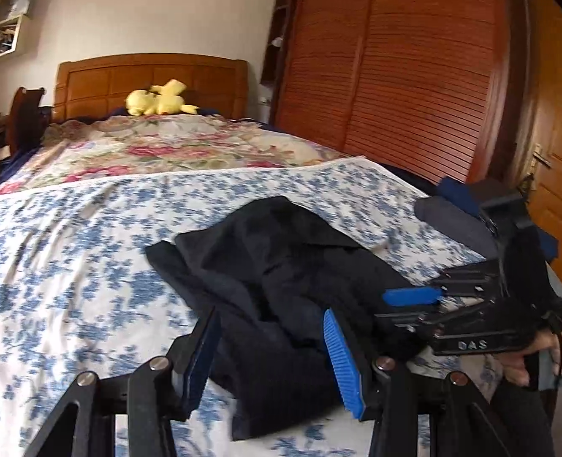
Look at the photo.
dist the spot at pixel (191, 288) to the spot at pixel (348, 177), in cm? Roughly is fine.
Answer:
I get 63 centimeters.
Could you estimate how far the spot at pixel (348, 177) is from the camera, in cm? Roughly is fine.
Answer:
It's roughly 77 centimeters from the lens.
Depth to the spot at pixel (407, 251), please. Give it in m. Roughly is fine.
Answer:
Approximately 0.48 meters.
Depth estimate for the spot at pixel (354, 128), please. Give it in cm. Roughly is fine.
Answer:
Maybe 116 centimeters.
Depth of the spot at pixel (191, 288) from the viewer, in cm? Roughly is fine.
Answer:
Approximately 27 centimeters.
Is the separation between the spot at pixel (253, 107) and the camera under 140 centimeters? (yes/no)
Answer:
no
